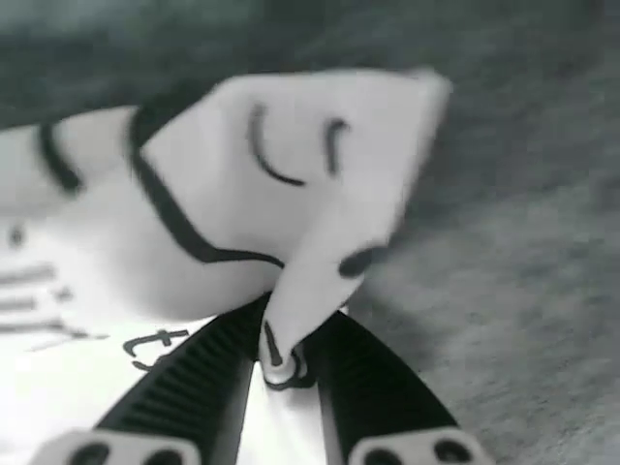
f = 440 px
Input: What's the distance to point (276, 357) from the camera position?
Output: 11.8 cm
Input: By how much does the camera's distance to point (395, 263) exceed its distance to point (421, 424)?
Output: 3.1 cm
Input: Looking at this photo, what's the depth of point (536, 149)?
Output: 9.3 cm
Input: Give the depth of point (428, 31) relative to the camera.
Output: 7.4 cm
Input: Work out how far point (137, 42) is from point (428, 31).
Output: 4.9 cm
